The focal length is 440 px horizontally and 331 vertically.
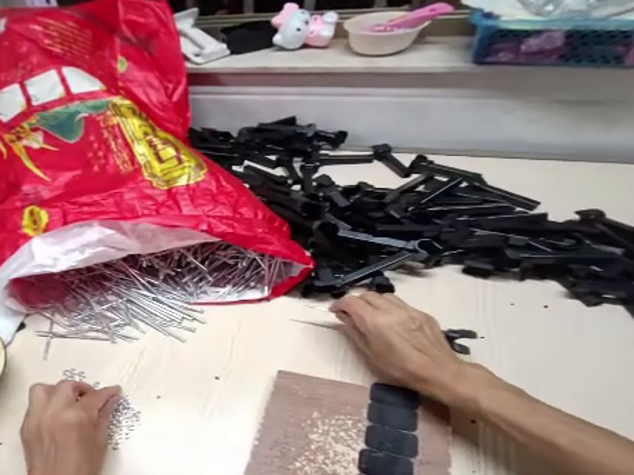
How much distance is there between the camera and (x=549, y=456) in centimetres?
32.6

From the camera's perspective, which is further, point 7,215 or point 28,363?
point 7,215

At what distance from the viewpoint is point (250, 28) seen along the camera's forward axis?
0.794 metres

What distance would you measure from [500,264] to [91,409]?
19.20 inches

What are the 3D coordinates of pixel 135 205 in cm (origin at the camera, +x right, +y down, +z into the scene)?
(-20.2, -5.3, 47.9)

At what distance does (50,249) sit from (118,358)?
0.169 m

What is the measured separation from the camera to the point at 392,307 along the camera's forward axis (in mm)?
421

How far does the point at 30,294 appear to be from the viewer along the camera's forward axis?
0.460 m

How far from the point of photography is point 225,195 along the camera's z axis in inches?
20.46

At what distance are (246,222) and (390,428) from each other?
0.952 feet

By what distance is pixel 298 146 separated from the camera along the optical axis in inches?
32.29

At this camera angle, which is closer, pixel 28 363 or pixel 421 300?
pixel 28 363

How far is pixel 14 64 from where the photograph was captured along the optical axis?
0.548m

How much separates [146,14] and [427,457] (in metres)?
0.831

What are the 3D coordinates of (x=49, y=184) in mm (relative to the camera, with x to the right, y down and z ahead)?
(-328, -97, 506)

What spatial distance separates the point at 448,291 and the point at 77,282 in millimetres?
437

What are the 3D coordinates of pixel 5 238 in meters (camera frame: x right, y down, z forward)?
(-0.344, -0.008, 0.428)

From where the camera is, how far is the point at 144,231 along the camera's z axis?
1.411 ft

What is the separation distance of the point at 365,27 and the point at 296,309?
55.9 cm

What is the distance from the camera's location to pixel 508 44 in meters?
0.717
